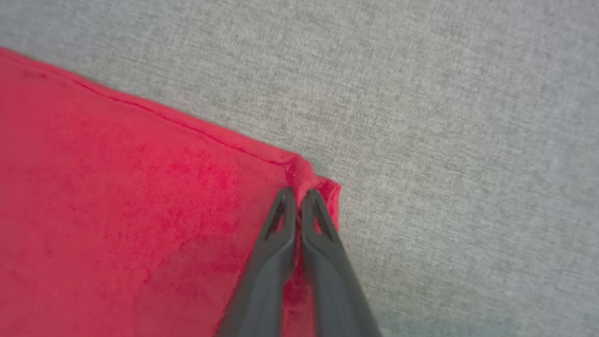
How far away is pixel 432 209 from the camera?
0.362 feet

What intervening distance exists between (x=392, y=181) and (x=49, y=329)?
14.4 centimetres

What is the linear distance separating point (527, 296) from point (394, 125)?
8.2cm

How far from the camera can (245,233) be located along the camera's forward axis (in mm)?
105

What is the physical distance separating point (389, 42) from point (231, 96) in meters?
0.06

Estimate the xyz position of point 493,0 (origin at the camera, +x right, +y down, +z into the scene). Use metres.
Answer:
(0.077, -0.067, 0.116)

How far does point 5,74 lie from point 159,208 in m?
0.09

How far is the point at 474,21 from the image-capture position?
0.12m

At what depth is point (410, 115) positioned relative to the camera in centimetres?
11.2

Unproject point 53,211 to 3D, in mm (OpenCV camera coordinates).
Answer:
(-94, 17, 105)

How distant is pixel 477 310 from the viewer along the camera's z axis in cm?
11.0

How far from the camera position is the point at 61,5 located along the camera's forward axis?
0.11 m

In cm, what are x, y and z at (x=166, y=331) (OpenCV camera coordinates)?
(-5.0, 6.1, 10.5)

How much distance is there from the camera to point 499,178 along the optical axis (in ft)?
0.37

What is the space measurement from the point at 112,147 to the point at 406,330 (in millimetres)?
130

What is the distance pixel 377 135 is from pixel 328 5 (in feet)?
0.18

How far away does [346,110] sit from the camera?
11.1 cm

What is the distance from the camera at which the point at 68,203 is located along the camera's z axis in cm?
10.5
